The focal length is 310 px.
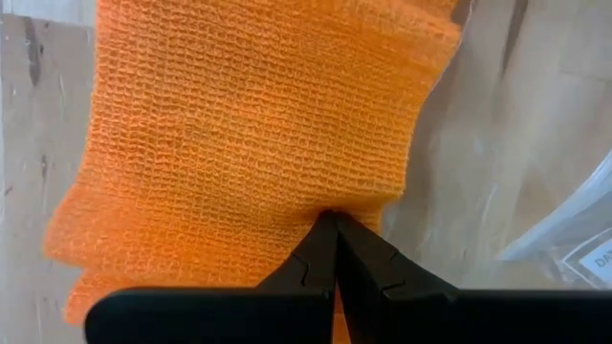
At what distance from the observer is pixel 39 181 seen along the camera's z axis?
0.292 ft

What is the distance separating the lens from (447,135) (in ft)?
0.287

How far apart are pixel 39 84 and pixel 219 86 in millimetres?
49

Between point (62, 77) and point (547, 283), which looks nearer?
point (62, 77)

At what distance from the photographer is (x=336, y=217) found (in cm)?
9.9

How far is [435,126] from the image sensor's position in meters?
0.086

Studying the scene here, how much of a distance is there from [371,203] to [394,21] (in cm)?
4.9

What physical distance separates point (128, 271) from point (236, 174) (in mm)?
43

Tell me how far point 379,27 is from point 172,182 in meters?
0.069

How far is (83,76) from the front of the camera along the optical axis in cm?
8.1

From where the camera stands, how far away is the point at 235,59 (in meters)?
0.080

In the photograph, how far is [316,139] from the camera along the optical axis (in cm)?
8.6

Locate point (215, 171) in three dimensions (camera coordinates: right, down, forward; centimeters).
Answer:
(-2.6, -0.1, 8.8)

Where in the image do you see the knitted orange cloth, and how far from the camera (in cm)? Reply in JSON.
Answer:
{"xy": [250, 143], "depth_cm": 8.6}

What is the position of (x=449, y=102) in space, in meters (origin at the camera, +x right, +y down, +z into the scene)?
(0.039, -0.020, 0.084)

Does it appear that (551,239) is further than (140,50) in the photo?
Yes

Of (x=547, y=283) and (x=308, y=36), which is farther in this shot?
(x=547, y=283)

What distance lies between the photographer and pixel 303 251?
7.4 centimetres
